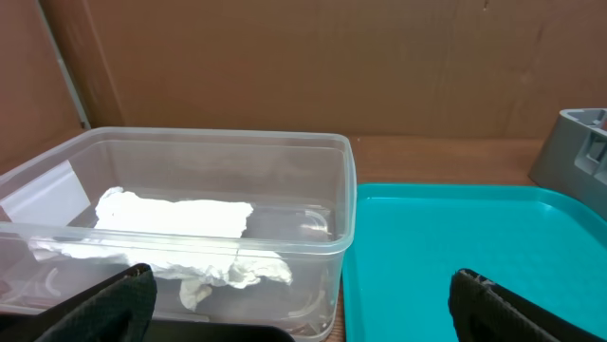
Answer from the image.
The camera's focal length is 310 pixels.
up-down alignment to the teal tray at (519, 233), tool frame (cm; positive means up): -14.7
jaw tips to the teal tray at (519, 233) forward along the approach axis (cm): 21.5
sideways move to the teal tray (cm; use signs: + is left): -24.8
